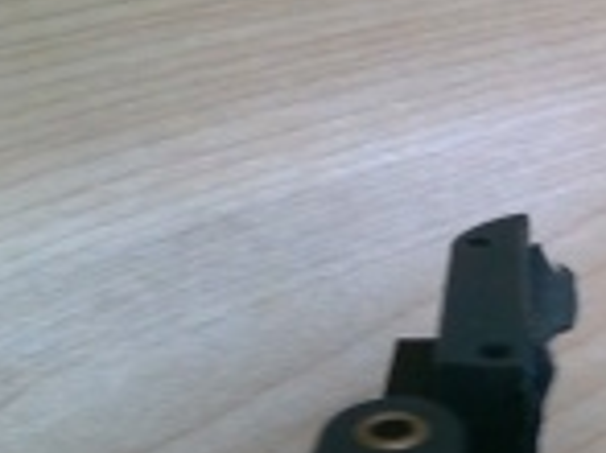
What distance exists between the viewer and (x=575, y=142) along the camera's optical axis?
14.8 cm

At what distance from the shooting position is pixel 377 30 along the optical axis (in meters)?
0.148

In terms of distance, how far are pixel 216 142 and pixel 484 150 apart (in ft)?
0.137

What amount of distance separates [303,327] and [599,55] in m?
0.074

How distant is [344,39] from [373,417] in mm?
86

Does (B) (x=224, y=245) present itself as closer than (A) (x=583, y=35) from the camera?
Yes

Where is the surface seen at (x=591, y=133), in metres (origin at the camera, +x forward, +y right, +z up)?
(0.149, 0.050, 0.016)

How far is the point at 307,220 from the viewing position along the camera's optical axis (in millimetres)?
135

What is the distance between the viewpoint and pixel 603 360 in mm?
134

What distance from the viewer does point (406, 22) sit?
0.492ft

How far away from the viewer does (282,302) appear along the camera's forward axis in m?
0.130

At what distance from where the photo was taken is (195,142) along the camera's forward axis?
0.136m

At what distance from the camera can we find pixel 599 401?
0.132 metres

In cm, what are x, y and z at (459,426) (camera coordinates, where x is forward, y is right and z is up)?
(7.2, 1.3, -1.6)

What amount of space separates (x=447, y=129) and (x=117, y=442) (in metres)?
0.068

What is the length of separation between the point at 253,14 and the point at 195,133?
0.023 metres

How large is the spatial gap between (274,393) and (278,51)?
53 millimetres

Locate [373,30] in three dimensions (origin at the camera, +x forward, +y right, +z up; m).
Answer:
(0.148, 0.012, 0.032)

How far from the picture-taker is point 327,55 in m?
0.145
